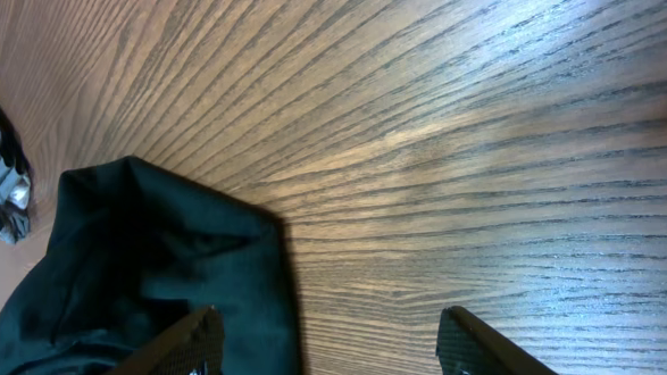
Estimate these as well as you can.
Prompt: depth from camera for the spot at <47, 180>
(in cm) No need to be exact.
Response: 43 centimeters

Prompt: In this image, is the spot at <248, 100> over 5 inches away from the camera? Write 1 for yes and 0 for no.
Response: 1

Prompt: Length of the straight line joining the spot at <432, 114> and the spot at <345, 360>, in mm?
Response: 160 millimeters

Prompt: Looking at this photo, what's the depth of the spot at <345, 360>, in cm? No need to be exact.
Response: 22 centimeters

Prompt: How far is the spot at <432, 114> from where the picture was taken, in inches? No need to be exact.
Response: 5 inches

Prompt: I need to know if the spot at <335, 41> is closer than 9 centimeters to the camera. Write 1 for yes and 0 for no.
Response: 0

